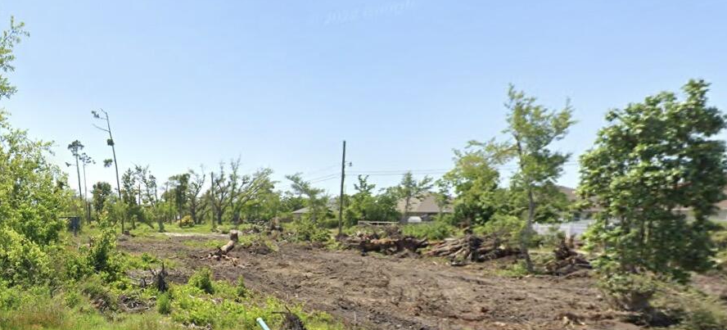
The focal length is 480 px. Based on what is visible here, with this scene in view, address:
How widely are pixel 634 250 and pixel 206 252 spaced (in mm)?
20656

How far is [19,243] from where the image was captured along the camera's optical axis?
616 cm

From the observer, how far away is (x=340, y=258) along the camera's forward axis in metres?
26.8

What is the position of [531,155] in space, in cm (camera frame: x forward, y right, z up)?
(2381, 704, 31)

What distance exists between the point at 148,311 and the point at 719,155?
45.4 ft

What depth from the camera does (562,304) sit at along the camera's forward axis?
15.3m

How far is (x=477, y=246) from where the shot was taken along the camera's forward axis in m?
27.1

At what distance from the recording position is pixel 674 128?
13399mm

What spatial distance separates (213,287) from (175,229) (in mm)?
50914

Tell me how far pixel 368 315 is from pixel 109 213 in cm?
1234

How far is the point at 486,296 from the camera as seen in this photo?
642 inches

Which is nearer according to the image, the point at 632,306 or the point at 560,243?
the point at 632,306

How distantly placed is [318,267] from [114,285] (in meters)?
11.1

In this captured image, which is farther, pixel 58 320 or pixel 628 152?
pixel 628 152

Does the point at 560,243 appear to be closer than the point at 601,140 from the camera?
No

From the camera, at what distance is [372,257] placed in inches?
1127

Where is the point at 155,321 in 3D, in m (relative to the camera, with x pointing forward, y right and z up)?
(9.19, -4.35, -3.27)

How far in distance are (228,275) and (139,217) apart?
146 ft

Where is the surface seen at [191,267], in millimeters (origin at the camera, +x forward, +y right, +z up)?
(20432, -7806, -4644)

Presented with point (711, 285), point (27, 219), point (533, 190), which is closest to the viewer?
point (27, 219)

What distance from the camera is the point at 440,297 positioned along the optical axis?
16.0 meters

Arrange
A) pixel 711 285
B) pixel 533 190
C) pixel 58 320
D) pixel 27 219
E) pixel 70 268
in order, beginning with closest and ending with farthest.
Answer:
1. pixel 58 320
2. pixel 27 219
3. pixel 70 268
4. pixel 711 285
5. pixel 533 190

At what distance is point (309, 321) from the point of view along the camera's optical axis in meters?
11.5
